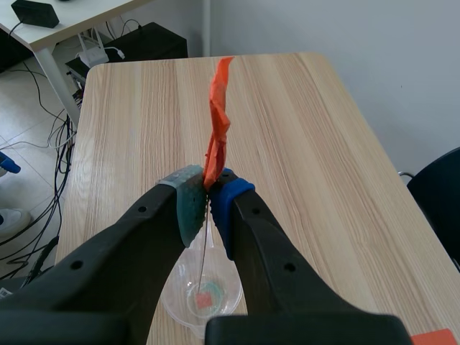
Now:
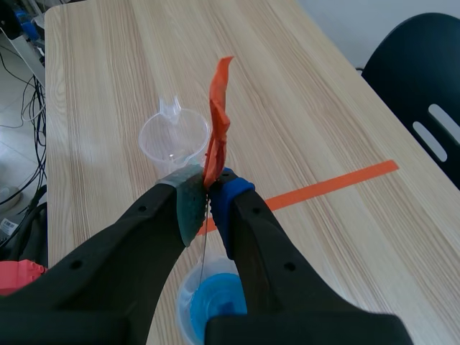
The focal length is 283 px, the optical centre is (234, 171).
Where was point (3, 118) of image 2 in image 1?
[31, 135]
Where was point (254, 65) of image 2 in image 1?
[297, 168]
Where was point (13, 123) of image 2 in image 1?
[39, 142]
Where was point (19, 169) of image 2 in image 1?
[34, 192]
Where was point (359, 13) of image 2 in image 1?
[409, 101]
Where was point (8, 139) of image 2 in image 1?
[32, 157]
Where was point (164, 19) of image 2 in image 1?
[206, 95]
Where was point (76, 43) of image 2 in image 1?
[112, 110]
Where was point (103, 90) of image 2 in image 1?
[130, 174]
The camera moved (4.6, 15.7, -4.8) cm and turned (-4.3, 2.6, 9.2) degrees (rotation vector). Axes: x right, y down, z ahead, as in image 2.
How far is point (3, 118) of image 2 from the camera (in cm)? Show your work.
Same point in image 1: (31, 135)
Lens distortion: too large to triangulate
Depth ≈ 143.3 cm
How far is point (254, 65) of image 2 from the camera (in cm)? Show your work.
Same point in image 1: (297, 168)
Lens distortion: small
With the camera's turn undone = (297, 168) rotated by (4.3, -2.6, -9.2) degrees = (281, 138)
Parallax in y = 138 - 65 = 73 px
Pixels from centre = 138 - 171 = -33 px
Depth = (focal length × move down - pixels from centre × move ahead) / parallax = (283 × 15.7 - (-33) × (-4.8)) / 73 = (4443.1 - 158.4) / 73 = 4284.7 / 73 = 58.7 cm
